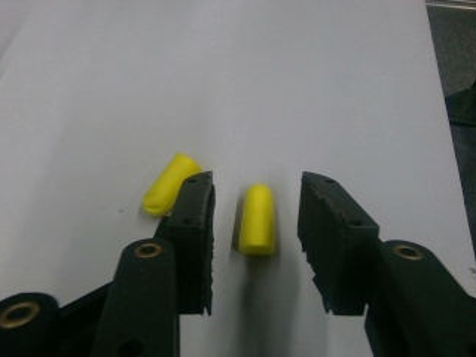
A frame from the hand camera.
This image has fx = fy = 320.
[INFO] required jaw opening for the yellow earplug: 1 centimetre
